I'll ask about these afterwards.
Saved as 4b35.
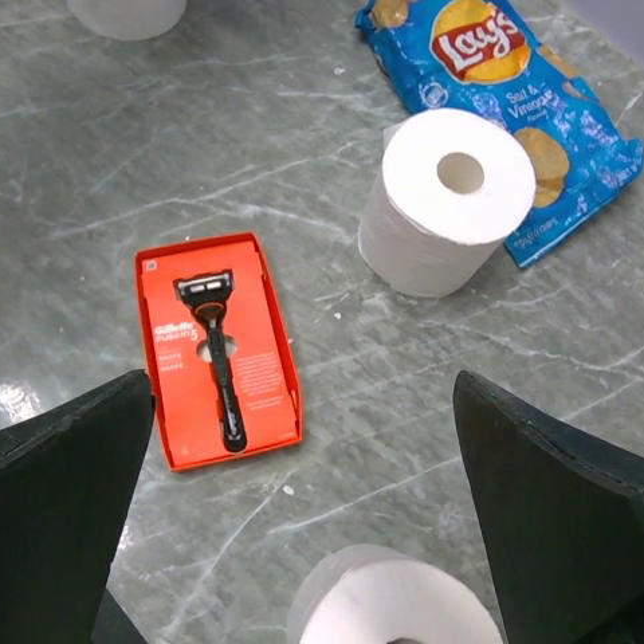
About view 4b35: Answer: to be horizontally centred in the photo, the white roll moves left.
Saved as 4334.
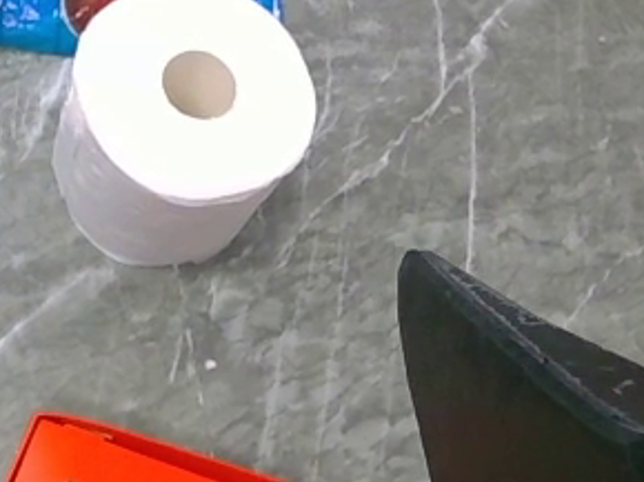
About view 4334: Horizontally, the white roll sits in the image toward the left.
